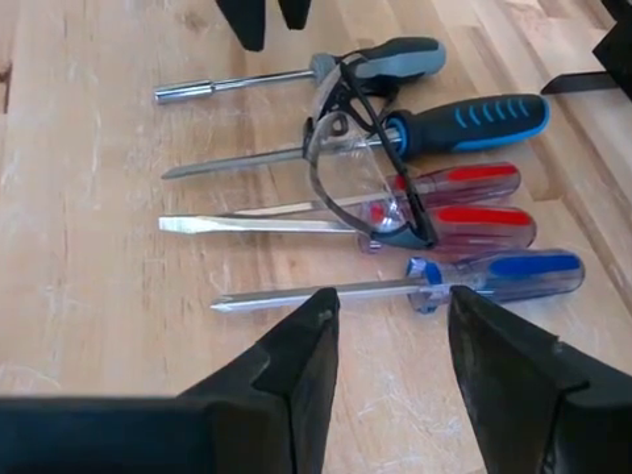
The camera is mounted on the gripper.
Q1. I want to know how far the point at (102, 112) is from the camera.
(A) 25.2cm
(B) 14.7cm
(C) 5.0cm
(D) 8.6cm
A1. A

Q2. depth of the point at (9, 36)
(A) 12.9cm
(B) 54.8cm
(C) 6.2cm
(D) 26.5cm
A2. D

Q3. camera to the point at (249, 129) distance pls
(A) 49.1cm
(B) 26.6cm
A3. B

